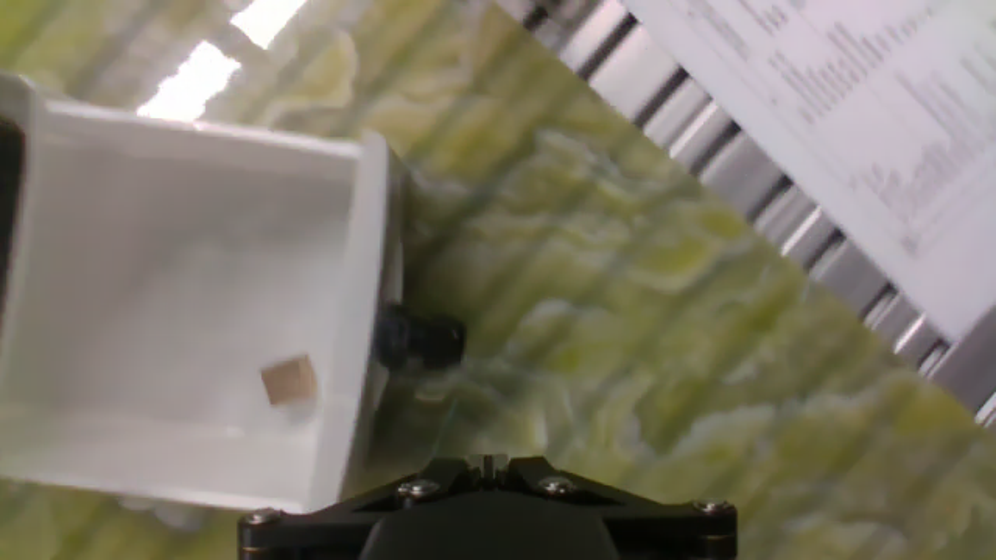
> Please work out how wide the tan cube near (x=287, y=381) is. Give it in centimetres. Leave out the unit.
2.6
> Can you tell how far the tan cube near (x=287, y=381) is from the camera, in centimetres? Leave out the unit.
37.1
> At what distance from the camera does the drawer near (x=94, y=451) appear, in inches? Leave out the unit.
13.0
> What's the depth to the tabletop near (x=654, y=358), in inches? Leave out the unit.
14.7
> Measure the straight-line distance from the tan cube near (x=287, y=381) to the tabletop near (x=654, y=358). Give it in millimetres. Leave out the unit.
195
